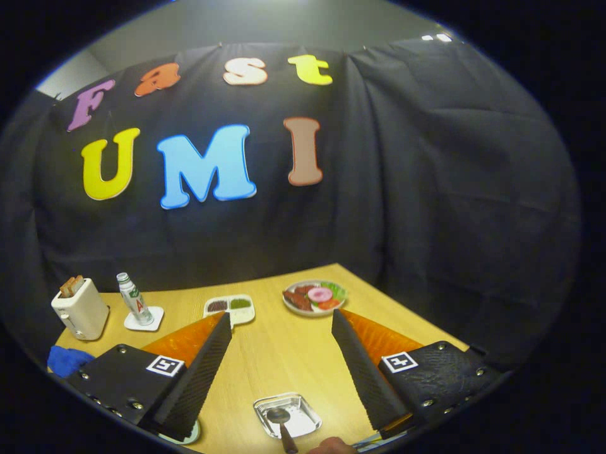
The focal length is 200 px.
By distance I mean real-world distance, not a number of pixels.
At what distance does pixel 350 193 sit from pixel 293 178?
0.234m

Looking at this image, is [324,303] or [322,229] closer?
[324,303]

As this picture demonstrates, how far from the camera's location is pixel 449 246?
21.22 inches

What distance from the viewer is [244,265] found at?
2.292 ft

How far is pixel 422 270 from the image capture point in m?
0.634

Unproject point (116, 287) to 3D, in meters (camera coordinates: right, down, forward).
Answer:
(-0.716, 0.272, 0.496)

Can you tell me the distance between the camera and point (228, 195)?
62.3 cm

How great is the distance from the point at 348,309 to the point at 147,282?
2.339 feet

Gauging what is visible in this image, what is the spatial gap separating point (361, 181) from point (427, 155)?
28.9 cm

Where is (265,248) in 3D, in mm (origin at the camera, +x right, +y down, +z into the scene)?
(-133, 89, 715)

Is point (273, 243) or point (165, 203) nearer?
point (165, 203)

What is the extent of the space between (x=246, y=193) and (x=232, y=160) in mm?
136

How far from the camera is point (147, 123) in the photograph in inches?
17.91

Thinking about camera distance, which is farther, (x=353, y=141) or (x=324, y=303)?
(x=353, y=141)

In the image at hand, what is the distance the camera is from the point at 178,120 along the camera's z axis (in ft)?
1.643

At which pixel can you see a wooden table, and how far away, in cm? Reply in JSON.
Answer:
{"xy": [278, 353], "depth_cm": 38.1}

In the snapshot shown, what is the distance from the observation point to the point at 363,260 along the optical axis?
821 mm

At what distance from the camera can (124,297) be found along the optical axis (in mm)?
357
